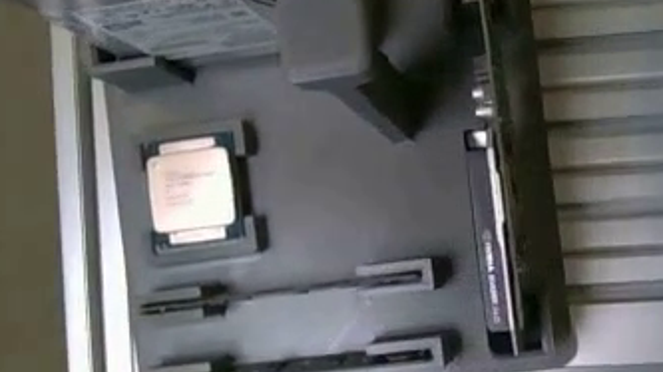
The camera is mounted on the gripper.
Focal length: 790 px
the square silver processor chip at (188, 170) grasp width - 4.2 cm
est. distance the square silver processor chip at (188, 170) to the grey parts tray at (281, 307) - 7.9 cm
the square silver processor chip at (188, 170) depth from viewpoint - 37.2 cm
